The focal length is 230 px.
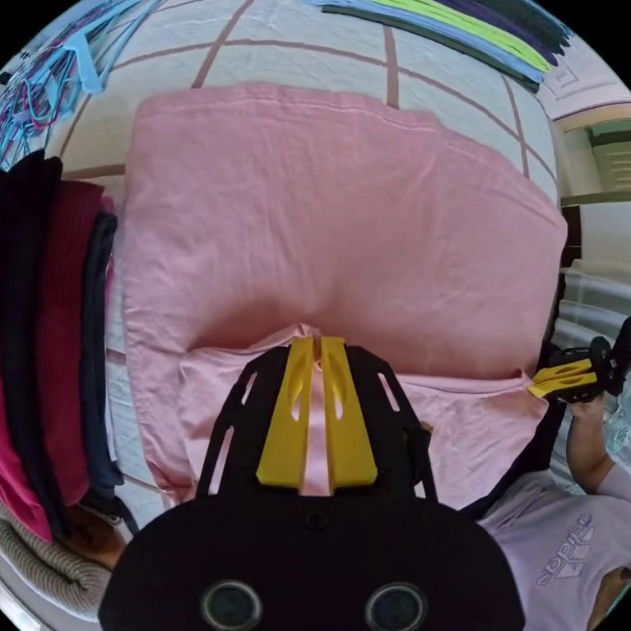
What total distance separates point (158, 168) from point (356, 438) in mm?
267

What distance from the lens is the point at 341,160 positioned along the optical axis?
7.31 inches

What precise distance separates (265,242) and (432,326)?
17.5cm

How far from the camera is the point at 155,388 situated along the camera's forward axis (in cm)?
19.6

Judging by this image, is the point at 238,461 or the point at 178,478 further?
the point at 178,478

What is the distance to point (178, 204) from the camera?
0.18 meters

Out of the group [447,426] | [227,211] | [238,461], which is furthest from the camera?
[447,426]

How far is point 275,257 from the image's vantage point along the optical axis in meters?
0.19

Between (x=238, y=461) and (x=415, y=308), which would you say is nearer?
(x=238, y=461)

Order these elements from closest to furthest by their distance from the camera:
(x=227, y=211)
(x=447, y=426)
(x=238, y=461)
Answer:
(x=238, y=461)
(x=227, y=211)
(x=447, y=426)

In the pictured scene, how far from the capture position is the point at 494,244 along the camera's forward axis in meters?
0.21

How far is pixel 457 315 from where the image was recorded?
215mm

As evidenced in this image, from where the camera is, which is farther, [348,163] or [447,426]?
[447,426]

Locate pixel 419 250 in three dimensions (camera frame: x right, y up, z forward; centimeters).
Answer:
(9.7, 6.3, 20.3)

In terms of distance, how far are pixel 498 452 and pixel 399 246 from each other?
0.36 meters

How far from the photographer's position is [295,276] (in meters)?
0.20

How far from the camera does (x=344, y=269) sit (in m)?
0.20

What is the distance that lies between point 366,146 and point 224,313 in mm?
204

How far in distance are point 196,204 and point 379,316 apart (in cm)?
19.4

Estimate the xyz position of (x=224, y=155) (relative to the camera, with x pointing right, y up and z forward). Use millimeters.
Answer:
(-80, 149, 174)

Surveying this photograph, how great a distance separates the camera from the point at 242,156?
176mm

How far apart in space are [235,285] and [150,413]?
174mm

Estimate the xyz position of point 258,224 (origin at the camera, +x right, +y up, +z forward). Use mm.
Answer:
(-47, 79, 187)
